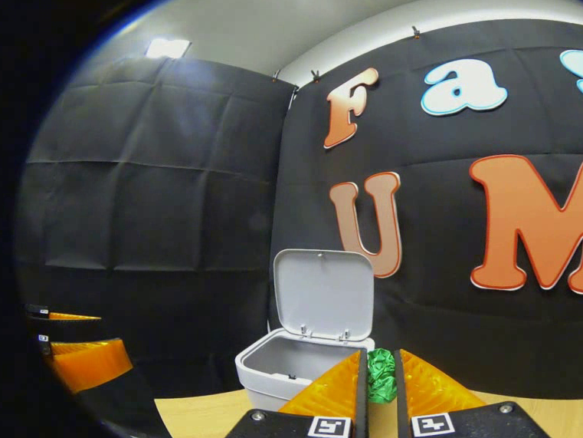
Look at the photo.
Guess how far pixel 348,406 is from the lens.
The z-distance from the camera to pixel 348,406 is 70 mm.
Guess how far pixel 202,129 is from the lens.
The z-distance from the camera to pixel 202,129 is 894 mm.
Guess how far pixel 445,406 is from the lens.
The z-distance from the camera to pixel 445,406 is 53 mm.
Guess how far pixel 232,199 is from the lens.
The z-distance from the camera to pixel 232,199 is 938 mm.
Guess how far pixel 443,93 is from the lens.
The z-distance from the camera to pixel 443,93 is 471 mm.
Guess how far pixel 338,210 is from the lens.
The z-distance from the camera to pixel 338,210 is 778 mm.
